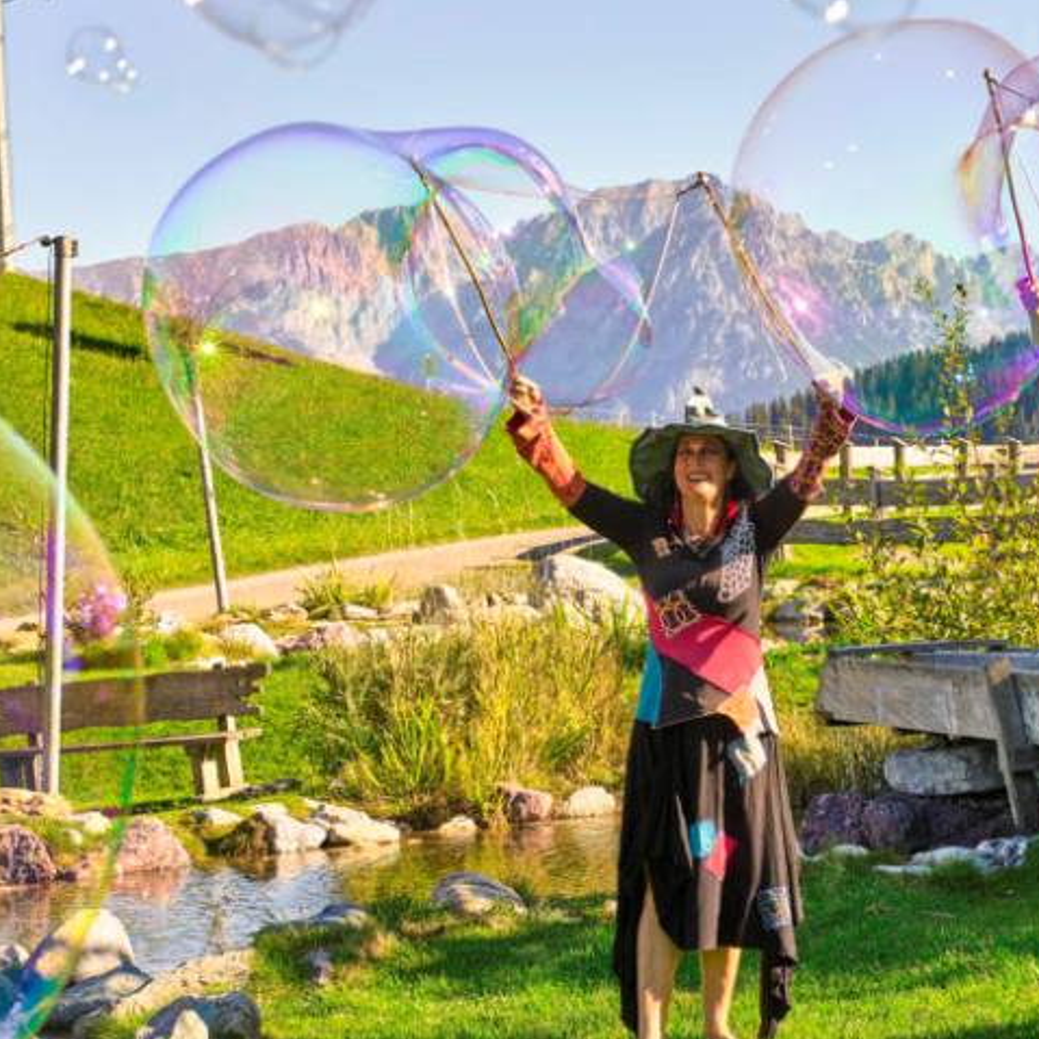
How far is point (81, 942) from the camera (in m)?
8.234
